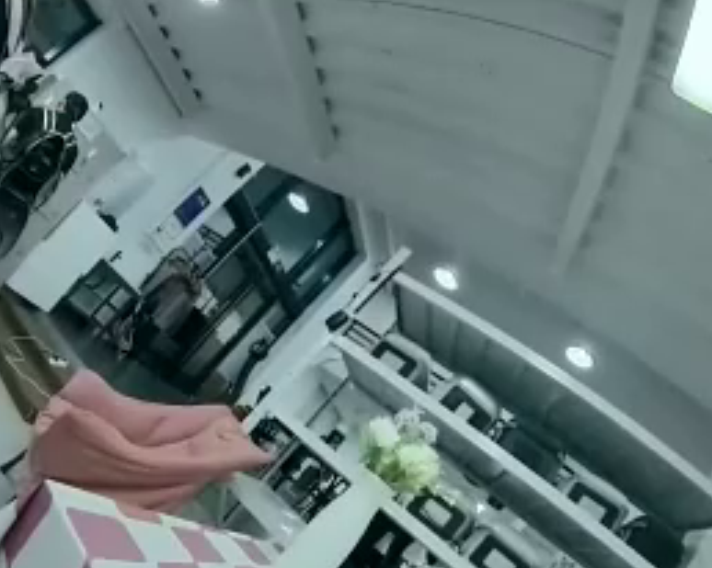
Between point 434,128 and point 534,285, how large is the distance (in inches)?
45.76

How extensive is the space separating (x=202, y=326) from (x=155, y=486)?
180.27 inches

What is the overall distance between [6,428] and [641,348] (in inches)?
146.21

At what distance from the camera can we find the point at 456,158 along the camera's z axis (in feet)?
9.145

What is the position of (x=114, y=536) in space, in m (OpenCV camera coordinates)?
(-0.231, 0.233, 0.306)

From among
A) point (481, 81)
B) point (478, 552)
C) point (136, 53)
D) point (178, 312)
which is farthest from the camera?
point (178, 312)

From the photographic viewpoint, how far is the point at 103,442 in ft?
3.446

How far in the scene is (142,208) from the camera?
4.348m

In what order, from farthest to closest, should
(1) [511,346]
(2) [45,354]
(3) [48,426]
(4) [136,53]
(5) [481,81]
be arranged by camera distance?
(4) [136,53], (2) [45,354], (5) [481,81], (1) [511,346], (3) [48,426]

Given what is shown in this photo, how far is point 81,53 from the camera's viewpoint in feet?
10.696

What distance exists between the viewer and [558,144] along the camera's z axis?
219.3 centimetres

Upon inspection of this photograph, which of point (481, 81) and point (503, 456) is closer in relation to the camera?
point (503, 456)

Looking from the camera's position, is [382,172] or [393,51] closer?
[393,51]

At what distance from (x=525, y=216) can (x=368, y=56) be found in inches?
54.39

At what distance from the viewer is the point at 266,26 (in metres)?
2.577

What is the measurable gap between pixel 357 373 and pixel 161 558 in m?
1.748

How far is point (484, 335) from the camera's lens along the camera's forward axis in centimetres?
187.8

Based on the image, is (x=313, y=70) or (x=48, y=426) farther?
(x=313, y=70)

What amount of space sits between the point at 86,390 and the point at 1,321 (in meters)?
2.091

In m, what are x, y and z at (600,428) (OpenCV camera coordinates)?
(1.100, 0.581, 1.670)

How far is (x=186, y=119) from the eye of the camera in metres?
4.324

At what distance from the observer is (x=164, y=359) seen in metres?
5.151

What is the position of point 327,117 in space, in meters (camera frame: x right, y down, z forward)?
(-0.201, -1.292, 3.265)
